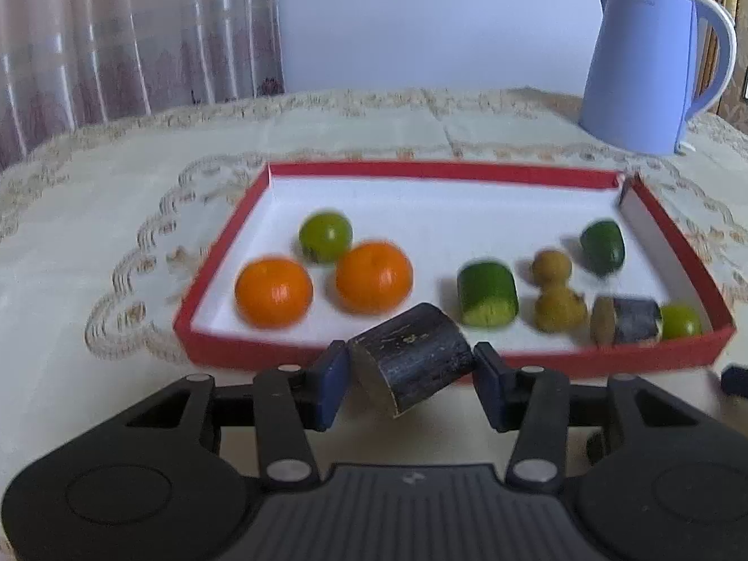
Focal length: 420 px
Query: Comparing the blue electric kettle with the lime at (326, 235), which is smaller in real life?
Result: The lime.
Query: In comparison to the lime, how is the blue electric kettle placed relative to the camera: farther or closer?
Result: Farther.
Query: Horizontally in the image, is the blue electric kettle on the left or the right of the lime?
Result: Right.
Query: Looking at the frame, which way is the lime from the blue electric kettle, up or down?
Result: Down.
